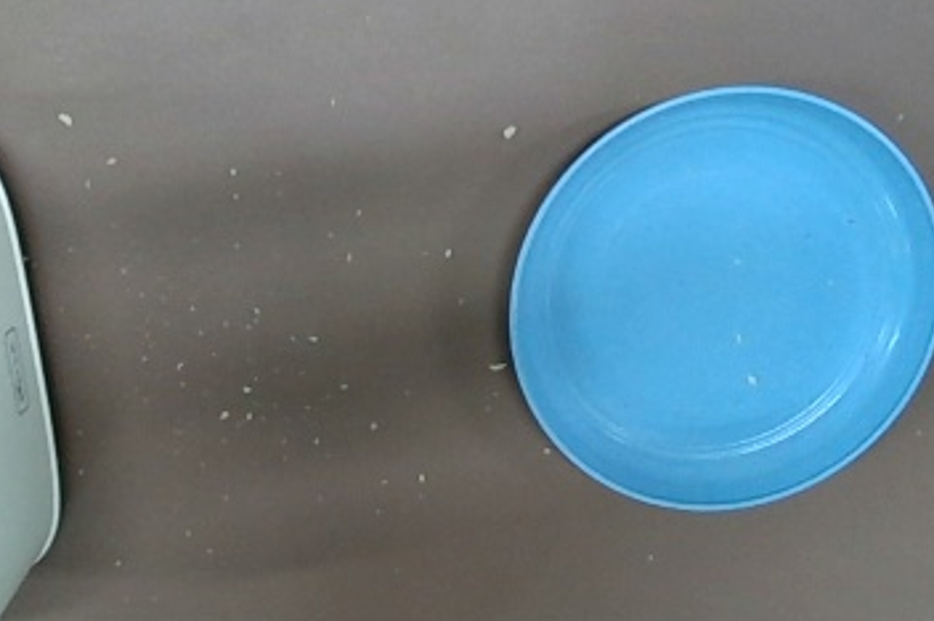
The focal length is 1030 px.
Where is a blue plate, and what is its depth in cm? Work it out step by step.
Location: (728, 298)
Opposite edges: (728, 88), (728, 508)
Apparent size = 508 - 88 = 420 px
Physical size ≈ 19.8 cm
Depth = focal length × physical size / apparent size = 1030 × 19.8 / 420 = 48.6 cm
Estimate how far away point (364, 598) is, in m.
0.53
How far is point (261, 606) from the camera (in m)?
0.53
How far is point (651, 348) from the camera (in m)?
0.48
